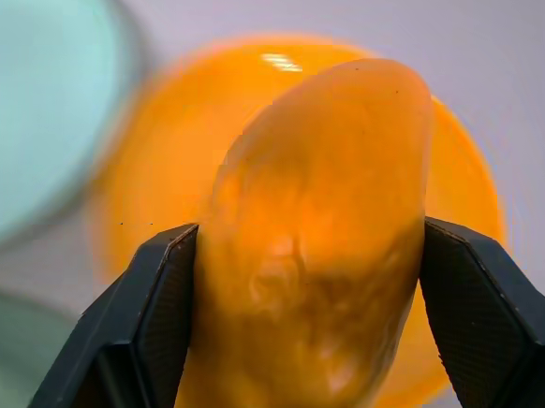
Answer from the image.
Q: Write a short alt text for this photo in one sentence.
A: A robot gripper with dark fingers holds a shiny yellow-orange object that looks like a fruit above an orange plate.
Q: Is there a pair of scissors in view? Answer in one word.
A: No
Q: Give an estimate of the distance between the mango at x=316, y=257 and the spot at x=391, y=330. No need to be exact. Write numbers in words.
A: One inch.
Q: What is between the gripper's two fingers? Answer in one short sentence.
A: A glossy yellow-orange object that looks like a fruit is between the fingers.
